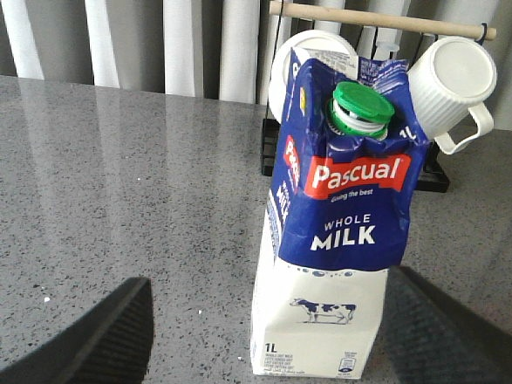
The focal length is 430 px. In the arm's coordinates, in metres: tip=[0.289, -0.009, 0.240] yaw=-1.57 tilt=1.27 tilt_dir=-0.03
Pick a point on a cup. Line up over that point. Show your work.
Cup: pixel (452, 78)
Spot straight below the gripper: below the picture
Error right in the picture ≈ 0.176 m
Error up in the picture ≈ 0.327 m
Picture right, in the arm's axes = (cos(yaw), sin(yaw)) = (cos(-1.57), sin(-1.57)) = (0.001, -1.000)
Picture up, in the arm's axes = (-sin(yaw), cos(yaw)) = (1.000, 0.001)
Move = error right × picture right + error up × picture up = 0.176 × (0.001, -1.000) + 0.327 × (1.000, 0.001) = (0.327, -0.176) m
Goal = tip + move = (0.289, -0.009) + (0.327, -0.176) = (0.616, -0.185) m
Distance to move = √(0.327² + (-0.176)²) = 0.371 m
Already lined up (within 0.02 m)? 0.371 ≥ 0.02, so no
